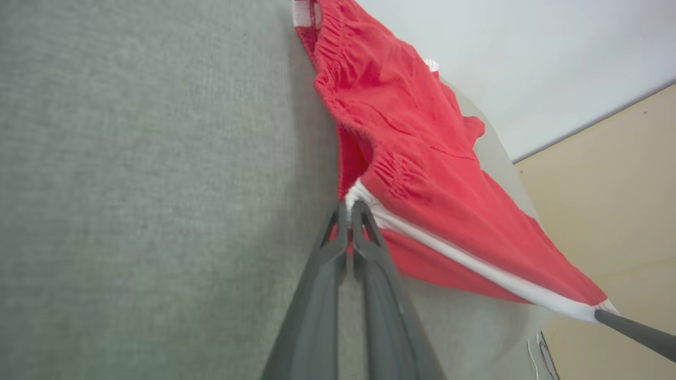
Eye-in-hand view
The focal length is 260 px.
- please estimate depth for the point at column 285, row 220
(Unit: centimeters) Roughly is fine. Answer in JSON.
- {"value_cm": 14}
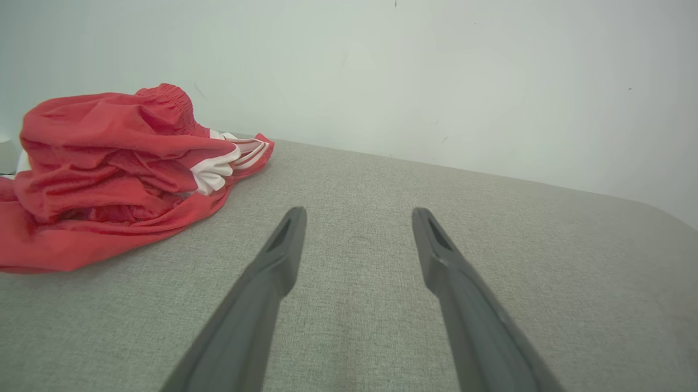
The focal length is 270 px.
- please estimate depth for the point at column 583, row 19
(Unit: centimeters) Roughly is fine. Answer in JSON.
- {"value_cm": 51}
